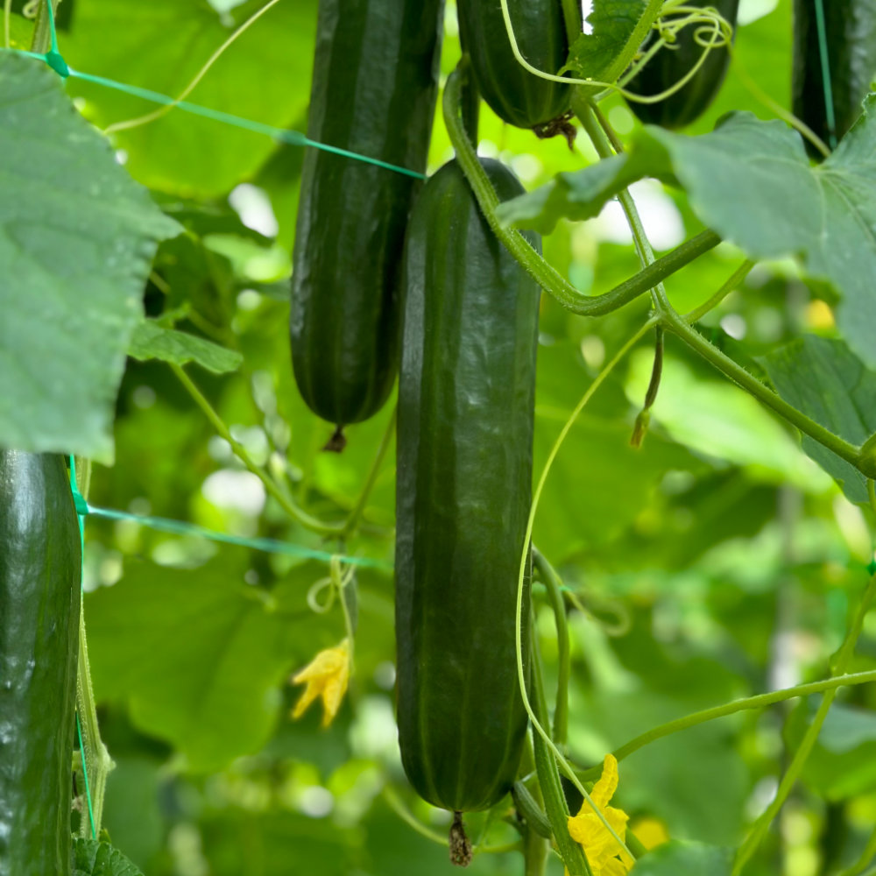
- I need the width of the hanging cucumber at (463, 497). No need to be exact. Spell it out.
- Three centimetres
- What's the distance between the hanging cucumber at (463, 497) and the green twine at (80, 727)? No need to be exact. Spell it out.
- Twelve centimetres
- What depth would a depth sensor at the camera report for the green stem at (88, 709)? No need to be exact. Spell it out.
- Forty-six centimetres
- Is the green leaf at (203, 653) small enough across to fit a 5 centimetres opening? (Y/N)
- N
